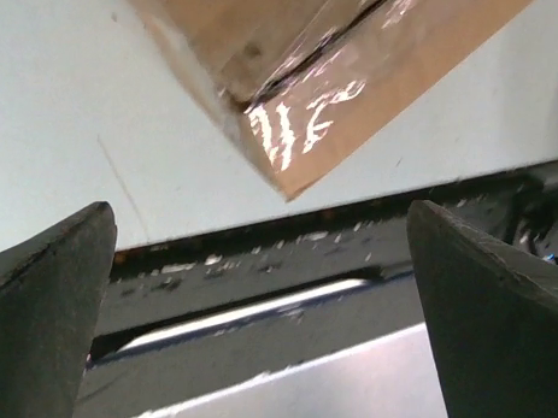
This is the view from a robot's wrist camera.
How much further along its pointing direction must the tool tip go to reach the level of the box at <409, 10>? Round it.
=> In the gripper's forward direction, the gap from the tips to the box at <409, 10> measures 6 centimeters.
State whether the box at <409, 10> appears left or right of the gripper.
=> The box at <409, 10> is positioned to the gripper's right.
